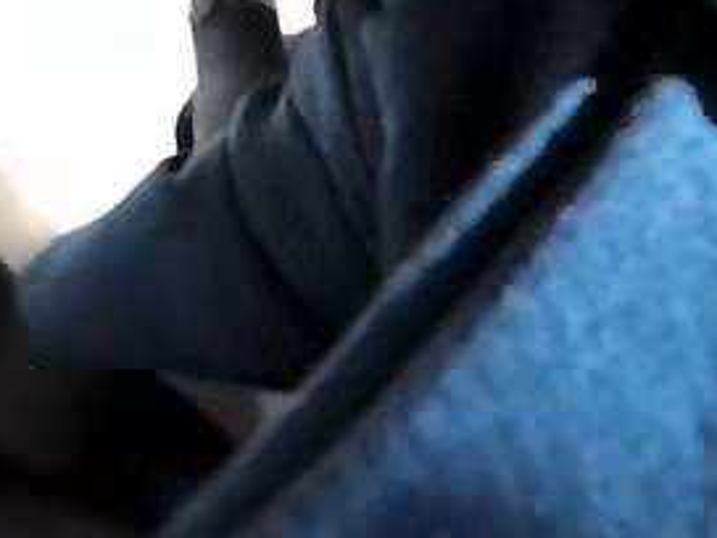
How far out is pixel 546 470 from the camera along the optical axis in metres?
0.068

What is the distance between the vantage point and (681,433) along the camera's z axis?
70 mm

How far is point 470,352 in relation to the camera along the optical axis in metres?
0.065

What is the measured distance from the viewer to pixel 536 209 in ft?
0.217

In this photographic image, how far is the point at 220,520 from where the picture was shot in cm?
6.6

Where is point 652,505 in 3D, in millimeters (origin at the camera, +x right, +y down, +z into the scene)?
(25, 20, 70)

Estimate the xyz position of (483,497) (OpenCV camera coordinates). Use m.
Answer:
(0.010, 0.018, 0.067)

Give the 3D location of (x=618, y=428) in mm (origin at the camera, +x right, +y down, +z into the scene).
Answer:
(22, 13, 69)

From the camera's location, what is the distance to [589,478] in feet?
0.225

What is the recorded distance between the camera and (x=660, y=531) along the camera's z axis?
7.0cm

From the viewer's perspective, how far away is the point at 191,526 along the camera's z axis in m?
0.066

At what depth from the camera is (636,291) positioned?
0.068 meters
